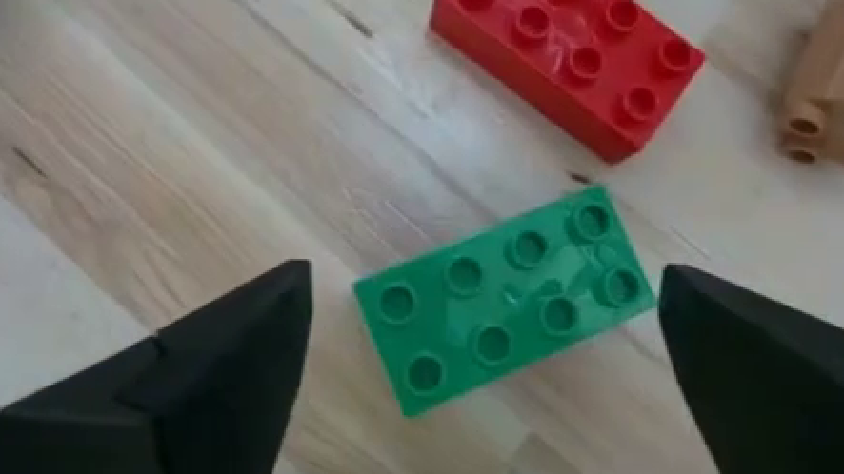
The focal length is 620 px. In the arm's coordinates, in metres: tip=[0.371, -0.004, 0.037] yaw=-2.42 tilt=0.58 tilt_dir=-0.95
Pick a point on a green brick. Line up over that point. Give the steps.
Green brick: at (502, 318)
Where the gripper would land: (469, 292)
Offset right in the picture ≈ 0.008 m
Offset up in the picture ≈ -0.007 m
Picture right, in the arm's axes = (cos(yaw), sin(yaw)) = (cos(-2.42), sin(-2.42)) = (-0.751, -0.661)
Picture up, in the arm's axes = (-sin(yaw), cos(yaw)) = (0.661, -0.751)
Move = offset right * picture right + offset up * picture up = 0.008 * (-0.751, -0.661) + (-0.007) * (0.661, -0.751) = (-0.011, 0.000) m
Target = tip + move = (0.371, -0.004) + (-0.011, 0.000) = (0.360, -0.004) m
Distance to move = sqrt((-0.011)^2 + 0.000^2) = 0.011 m
Lined up before the move (within 0.02 m)? 0.011 < 0.02, so yes
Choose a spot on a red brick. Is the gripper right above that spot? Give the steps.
Red brick: at (566, 33)
Where the gripper would land: (469, 292)
Offset right in the picture ≈ 0.026 m
Offset up in the picture ≈ 0.064 m
Picture right, in the arm's axes = (cos(yaw), sin(yaw)) = (cos(-2.42), sin(-2.42)) = (-0.751, -0.661)
Picture up, in the arm's axes = (-sin(yaw), cos(yaw)) = (0.661, -0.751)
Move = offset right * picture right + offset up * picture up = 0.026 * (-0.751, -0.661) + 0.064 * (0.661, -0.751) = (0.023, -0.065) m
Target = tip + move = (0.371, -0.004) + (0.023, -0.065) = (0.394, -0.069) m
Distance to move = sqrt(0.023^2 + (-0.065)^2) = 0.069 m
Lined up (within 0.02 m)? 0.069 >= 0.02, so no
